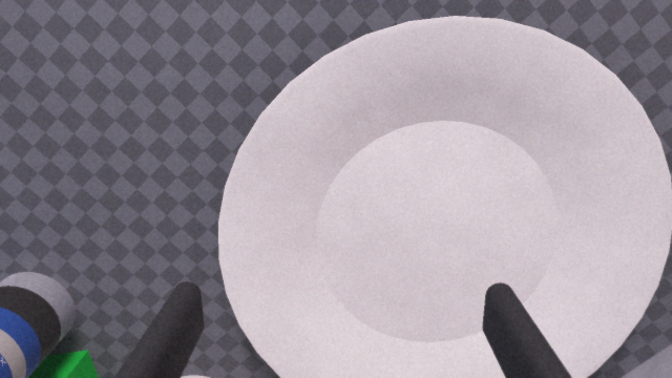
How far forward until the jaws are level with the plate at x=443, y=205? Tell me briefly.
4.3 in from the fingertips.
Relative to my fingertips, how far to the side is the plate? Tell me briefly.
Best guess: 2.0 in right.
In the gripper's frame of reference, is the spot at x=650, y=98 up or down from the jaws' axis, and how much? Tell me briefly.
Offset is 1.8 in up.
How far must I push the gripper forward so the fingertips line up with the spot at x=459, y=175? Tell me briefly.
About 4.3 in.
